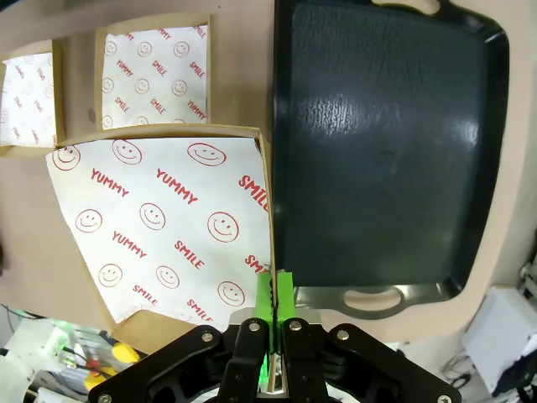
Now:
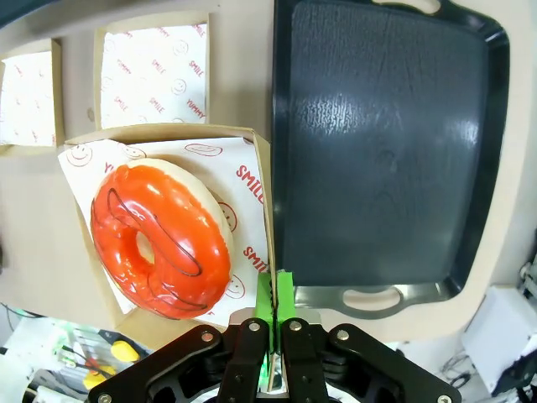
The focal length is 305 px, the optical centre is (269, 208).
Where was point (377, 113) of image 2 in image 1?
[377, 114]
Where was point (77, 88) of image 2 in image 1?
[78, 89]
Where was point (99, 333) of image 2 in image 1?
[100, 334]
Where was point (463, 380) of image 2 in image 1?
[464, 381]
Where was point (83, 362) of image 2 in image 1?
[84, 363]
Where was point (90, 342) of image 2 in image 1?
[90, 343]
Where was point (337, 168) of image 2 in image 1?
[338, 168]
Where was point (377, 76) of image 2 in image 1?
[378, 77]
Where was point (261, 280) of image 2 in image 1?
moved
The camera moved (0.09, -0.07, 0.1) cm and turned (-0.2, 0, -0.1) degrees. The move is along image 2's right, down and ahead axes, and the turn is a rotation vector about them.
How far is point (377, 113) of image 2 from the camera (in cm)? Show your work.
In image 1: (377, 114)
Lens distortion: too large to triangulate
Depth ~ 31.0 cm
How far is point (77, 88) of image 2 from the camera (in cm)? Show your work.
In image 1: (78, 89)
Lens distortion: too large to triangulate
Depth ~ 30.4 cm
